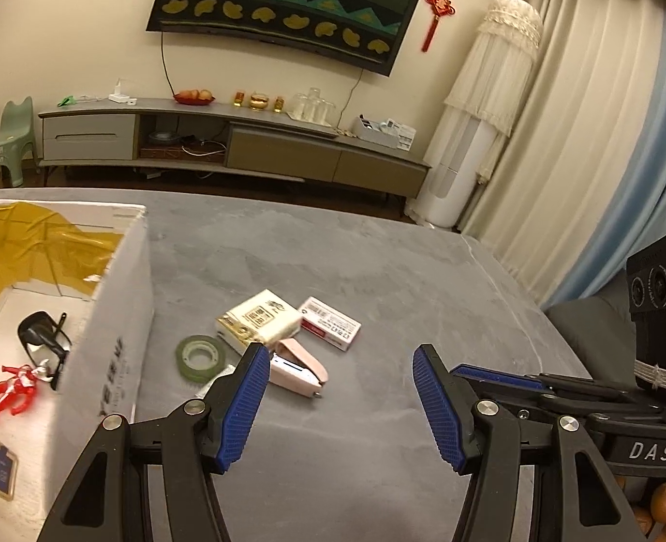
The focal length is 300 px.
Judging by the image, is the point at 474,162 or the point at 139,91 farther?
the point at 474,162

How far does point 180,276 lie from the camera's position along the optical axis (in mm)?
327

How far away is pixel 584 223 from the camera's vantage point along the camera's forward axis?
119.0 cm

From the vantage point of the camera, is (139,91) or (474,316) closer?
(474,316)

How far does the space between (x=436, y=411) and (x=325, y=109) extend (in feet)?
5.545

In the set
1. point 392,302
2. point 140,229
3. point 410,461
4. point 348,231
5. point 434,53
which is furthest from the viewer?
point 434,53

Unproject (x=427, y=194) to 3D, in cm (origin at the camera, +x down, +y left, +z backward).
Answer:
(-49.7, -61.0, -182.1)

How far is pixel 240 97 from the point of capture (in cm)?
142.4

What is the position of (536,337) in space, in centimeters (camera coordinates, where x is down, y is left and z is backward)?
(12.6, -38.4, -45.6)

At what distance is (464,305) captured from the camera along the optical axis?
0.465 m

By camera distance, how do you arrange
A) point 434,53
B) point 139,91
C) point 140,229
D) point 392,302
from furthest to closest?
point 434,53 → point 139,91 → point 392,302 → point 140,229

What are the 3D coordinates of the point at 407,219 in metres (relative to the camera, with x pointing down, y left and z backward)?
(-0.348, -0.496, -1.936)

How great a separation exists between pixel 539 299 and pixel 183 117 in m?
2.345

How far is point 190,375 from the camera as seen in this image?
22.8 cm

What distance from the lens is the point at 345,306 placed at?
376mm

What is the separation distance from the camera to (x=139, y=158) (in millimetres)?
1193

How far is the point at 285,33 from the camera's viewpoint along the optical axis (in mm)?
1178

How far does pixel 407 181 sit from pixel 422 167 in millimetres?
130

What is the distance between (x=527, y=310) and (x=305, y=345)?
0.490 metres

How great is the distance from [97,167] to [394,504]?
6.571 ft

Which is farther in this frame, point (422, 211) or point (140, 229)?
point (422, 211)

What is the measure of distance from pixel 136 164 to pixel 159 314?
52.87 inches

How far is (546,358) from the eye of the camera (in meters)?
0.411
